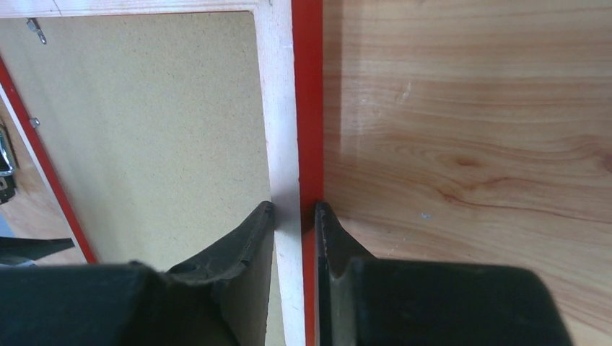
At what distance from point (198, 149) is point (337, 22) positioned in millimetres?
111

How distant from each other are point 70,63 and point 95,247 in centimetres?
24.3

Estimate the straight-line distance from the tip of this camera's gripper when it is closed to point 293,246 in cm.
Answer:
1.8

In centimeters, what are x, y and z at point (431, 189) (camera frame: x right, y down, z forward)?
(5.0, 0.7, 11.9)

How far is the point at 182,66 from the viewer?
16.0 centimetres

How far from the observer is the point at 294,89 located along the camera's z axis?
11.5cm

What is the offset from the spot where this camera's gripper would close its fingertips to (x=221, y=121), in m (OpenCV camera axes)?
(-0.037, -0.044, 0.012)

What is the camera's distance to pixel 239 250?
86 millimetres

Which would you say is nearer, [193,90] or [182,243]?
[193,90]

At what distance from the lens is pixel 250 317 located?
7.8cm

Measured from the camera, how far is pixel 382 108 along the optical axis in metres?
0.116

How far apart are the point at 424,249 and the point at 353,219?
1.32 inches

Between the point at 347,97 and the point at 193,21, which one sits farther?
the point at 193,21

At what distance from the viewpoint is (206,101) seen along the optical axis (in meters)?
0.161

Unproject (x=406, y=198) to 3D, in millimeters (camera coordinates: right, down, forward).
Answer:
(42, 11, 127)

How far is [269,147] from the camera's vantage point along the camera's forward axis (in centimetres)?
13.2

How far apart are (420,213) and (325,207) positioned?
39 mm

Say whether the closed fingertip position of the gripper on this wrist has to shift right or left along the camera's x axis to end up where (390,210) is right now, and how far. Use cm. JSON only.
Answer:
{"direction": "right", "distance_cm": 4.4}

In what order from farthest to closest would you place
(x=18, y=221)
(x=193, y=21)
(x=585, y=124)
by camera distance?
1. (x=18, y=221)
2. (x=193, y=21)
3. (x=585, y=124)

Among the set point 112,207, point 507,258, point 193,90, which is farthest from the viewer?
point 112,207

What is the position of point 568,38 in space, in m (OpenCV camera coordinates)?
(0.070, -0.035, 0.081)

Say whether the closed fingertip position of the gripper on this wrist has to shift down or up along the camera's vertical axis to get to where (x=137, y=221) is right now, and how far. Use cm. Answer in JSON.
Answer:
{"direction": "down", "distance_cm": 2.7}

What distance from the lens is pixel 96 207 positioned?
31.3 centimetres

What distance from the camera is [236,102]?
15.0 centimetres

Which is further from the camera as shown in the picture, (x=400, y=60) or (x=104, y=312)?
(x=400, y=60)

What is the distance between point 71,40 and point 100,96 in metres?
0.040
